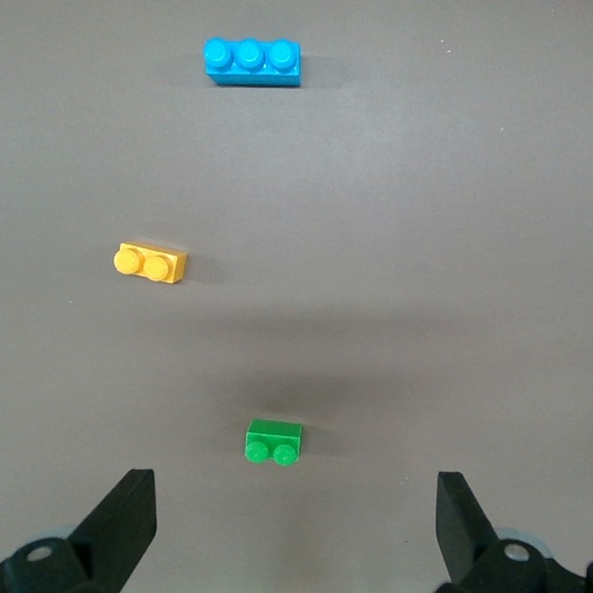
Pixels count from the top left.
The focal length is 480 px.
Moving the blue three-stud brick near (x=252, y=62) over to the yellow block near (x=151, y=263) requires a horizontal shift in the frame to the left.
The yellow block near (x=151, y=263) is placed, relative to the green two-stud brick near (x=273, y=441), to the left in this shot.
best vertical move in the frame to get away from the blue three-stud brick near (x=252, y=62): down
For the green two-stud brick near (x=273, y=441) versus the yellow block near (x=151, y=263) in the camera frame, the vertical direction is down.
